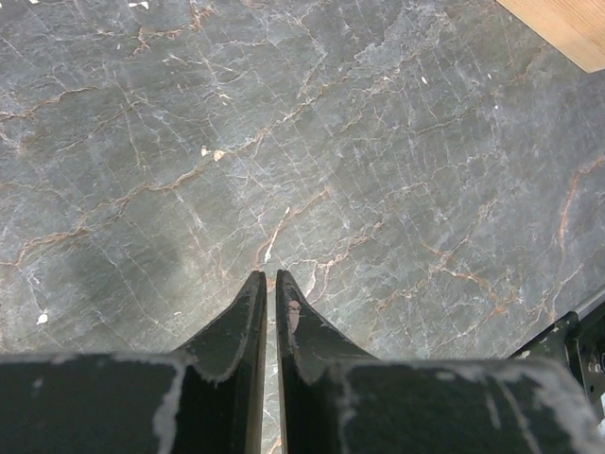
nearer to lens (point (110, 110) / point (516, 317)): point (110, 110)
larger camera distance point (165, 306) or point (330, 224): point (330, 224)
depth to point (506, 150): 33.5 cm
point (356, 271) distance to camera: 25.6 cm
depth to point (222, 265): 21.0 cm
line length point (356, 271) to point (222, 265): 8.8 cm
